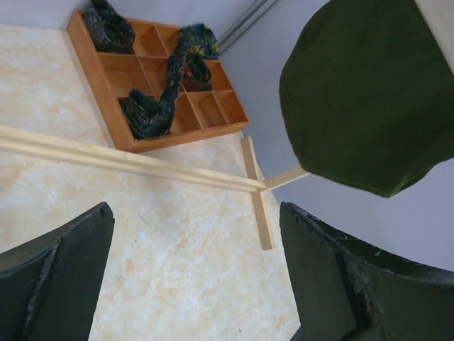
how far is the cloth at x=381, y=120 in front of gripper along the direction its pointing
20 centimeters.
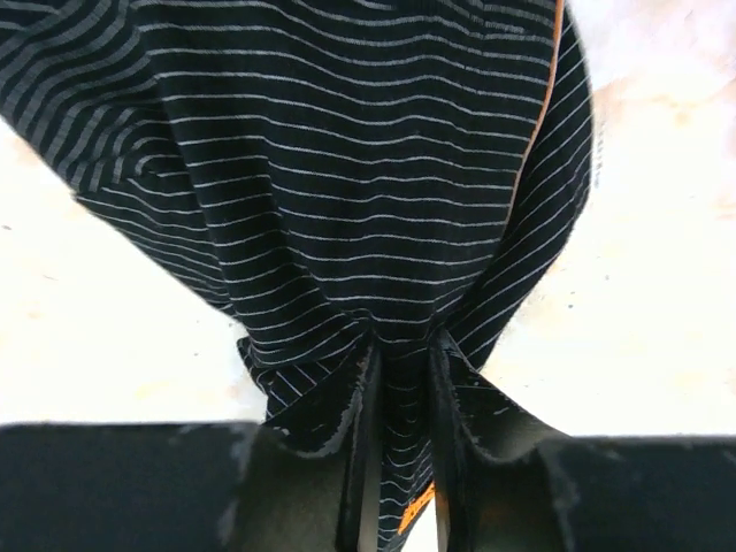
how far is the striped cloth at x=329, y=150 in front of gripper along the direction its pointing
3 centimeters.
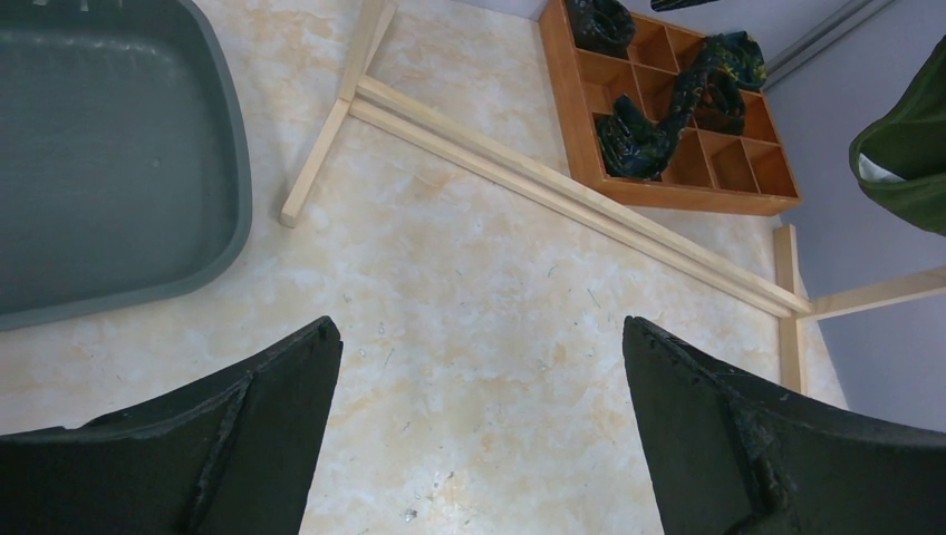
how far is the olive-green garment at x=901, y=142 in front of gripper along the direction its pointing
22 centimeters.
